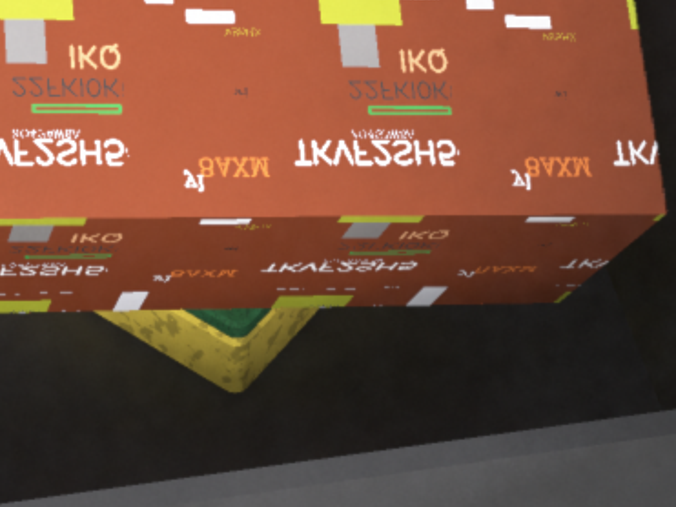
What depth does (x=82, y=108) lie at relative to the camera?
1.277ft

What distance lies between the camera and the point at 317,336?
511 mm

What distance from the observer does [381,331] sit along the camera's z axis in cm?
51.4

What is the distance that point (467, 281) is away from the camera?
447mm

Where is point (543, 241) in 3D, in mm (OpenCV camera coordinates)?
(43, -2, 425)

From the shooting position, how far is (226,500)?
33.9cm

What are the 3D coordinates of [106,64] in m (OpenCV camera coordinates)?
(-0.045, -0.037, 0.394)

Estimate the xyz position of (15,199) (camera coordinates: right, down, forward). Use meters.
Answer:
(-0.061, -0.010, 0.380)

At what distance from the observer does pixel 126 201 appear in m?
0.385

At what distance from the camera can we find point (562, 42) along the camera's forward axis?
0.422m

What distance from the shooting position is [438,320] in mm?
517

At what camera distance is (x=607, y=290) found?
0.527m
